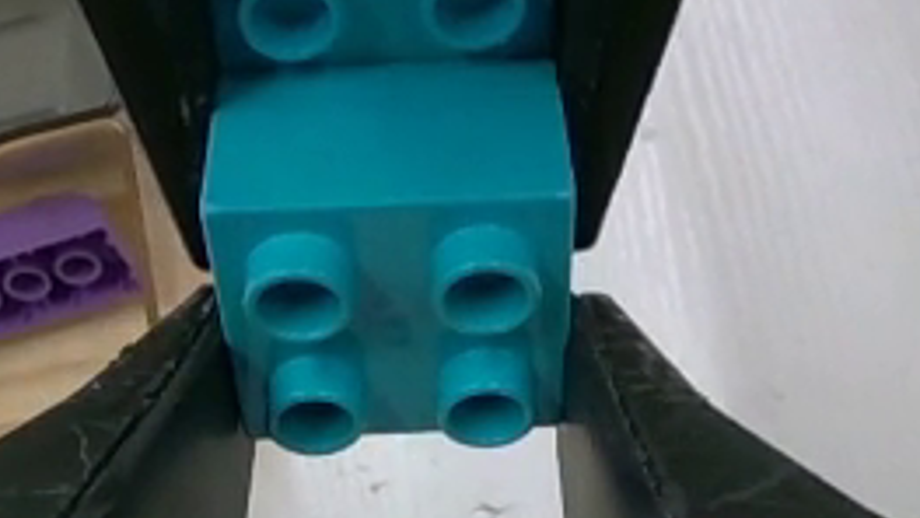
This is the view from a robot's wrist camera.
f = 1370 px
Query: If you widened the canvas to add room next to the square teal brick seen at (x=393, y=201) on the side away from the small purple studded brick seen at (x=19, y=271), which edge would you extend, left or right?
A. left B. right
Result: B.
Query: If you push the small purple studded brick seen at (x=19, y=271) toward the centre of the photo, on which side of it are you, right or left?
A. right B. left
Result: B.
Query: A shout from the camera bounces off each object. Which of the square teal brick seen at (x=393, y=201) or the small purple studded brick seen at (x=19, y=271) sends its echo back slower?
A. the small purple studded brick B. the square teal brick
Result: A.
